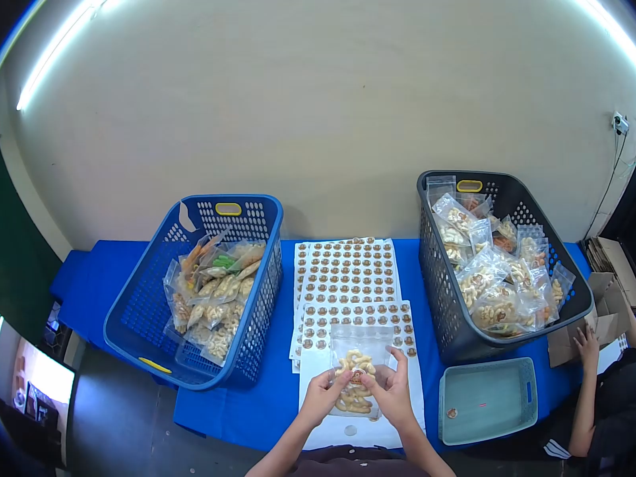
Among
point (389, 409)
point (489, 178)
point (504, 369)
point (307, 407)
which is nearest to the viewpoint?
point (389, 409)

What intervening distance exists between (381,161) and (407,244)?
350 mm

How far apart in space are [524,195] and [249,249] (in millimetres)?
964

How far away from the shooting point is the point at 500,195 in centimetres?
69.7

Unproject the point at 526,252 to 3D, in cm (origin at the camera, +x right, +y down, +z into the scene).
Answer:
(64.7, 4.1, 55.3)

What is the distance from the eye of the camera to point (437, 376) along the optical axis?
56.3cm

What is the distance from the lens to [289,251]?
98.0 centimetres

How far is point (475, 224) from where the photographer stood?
0.579 metres

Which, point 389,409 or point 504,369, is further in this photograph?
point 504,369

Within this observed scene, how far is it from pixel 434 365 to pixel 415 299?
245 millimetres

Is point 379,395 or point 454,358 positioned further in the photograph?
point 454,358

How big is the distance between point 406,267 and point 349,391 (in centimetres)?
60.3

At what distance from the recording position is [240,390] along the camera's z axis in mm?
596

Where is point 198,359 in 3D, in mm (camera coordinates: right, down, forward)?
(-398, 391, 657)

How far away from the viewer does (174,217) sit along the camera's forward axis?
73.8 cm

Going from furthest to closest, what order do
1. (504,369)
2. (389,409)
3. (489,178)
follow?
1. (489,178)
2. (504,369)
3. (389,409)

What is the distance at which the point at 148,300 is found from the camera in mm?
604

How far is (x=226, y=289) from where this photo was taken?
77.0 centimetres

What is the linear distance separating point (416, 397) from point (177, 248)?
89.8 centimetres

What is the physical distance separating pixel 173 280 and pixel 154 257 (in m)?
0.102

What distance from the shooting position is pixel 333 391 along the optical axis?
1.093ft

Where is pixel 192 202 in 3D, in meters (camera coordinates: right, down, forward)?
(-0.440, -0.127, 0.769)
